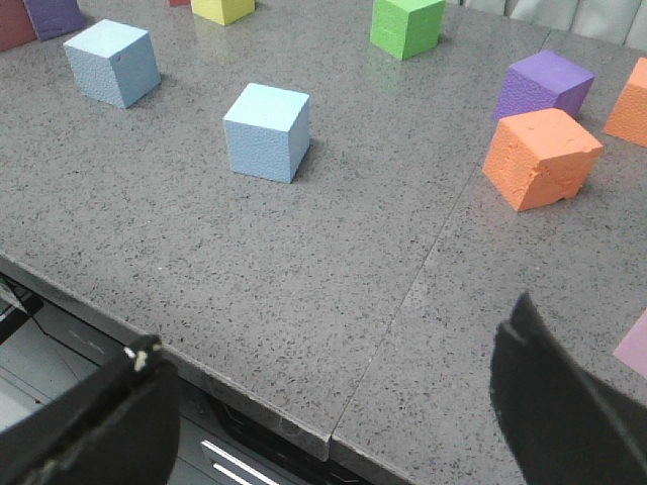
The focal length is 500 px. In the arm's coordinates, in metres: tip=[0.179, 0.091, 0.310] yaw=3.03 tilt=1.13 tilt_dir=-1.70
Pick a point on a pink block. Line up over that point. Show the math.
Pink block: at (632, 349)
Where the gripper would land: below the picture
Gap right in the picture ≈ 0.206 m
Gap up in the picture ≈ 0.119 m
Picture right, in the arm's axes = (cos(yaw), sin(yaw)) = (cos(3.03), sin(3.03)) = (-0.994, 0.111)
Picture up, in the arm's axes = (-sin(yaw), cos(yaw)) = (-0.111, -0.994)
Move = gap right × picture right + gap up × picture up = 0.206 × (-0.994, 0.111) + 0.119 × (-0.111, -0.994) = (-0.218, -0.095) m
Target = tip + move = (0.179, 0.091) + (-0.218, -0.095) = (-0.039, -0.004) m
Distance to move = √((-0.218)² + (-0.095)²) = 0.238 m
Already lined up (within 0.02 m)? 0.238 ≥ 0.02, so no
